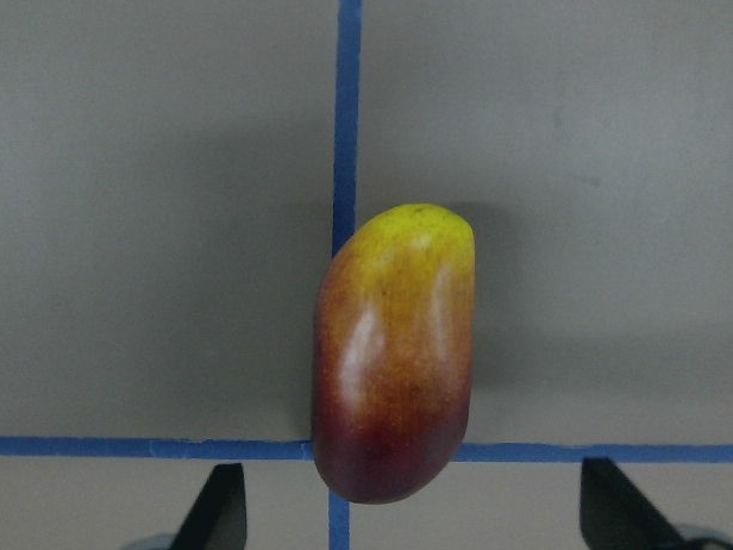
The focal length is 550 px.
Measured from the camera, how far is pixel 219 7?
0.22 m

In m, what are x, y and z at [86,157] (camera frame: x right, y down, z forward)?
(-0.118, -0.049, 0.232)

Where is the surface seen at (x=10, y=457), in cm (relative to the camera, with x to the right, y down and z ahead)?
(-16.8, 8.6, 25.8)

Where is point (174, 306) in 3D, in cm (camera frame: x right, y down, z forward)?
(-8.5, 1.4, 24.5)

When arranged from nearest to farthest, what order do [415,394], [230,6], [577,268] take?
[415,394], [230,6], [577,268]

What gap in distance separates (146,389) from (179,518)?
6.6 cm

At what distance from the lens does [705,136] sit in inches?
9.11

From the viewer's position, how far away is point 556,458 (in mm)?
258

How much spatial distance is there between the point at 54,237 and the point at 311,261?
112mm

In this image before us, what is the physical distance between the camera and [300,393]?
0.25 meters

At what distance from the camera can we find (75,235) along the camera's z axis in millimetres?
239

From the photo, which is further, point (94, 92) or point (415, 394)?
point (94, 92)

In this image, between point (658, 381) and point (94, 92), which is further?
point (658, 381)

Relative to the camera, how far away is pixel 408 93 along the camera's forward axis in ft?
0.75

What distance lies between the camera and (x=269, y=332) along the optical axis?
248 millimetres

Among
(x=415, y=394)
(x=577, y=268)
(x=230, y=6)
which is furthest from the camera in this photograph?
(x=577, y=268)

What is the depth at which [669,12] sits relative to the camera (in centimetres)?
22.2

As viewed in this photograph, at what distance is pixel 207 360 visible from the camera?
0.25 meters

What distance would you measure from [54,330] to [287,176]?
0.13 m

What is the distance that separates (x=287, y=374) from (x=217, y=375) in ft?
0.10

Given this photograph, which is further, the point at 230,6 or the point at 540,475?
the point at 540,475

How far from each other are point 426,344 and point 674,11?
170 millimetres

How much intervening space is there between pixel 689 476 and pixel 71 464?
291 mm
